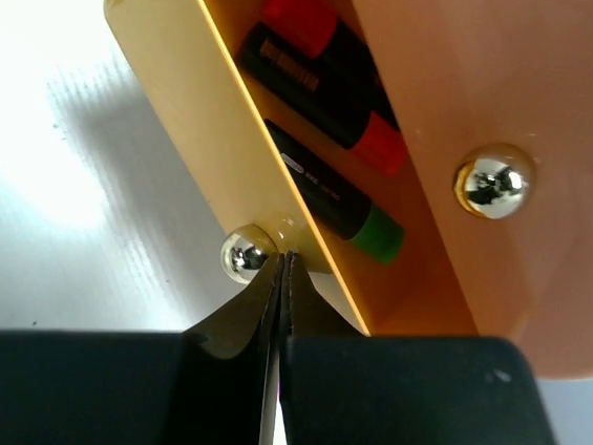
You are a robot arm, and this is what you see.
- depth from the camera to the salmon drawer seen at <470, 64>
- 11.4 cm.
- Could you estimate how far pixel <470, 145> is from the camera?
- 12.7 cm.
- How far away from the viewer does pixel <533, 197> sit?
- 12.2 cm.
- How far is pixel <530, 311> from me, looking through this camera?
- 14.8 cm.
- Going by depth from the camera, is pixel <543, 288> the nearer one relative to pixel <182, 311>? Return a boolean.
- True
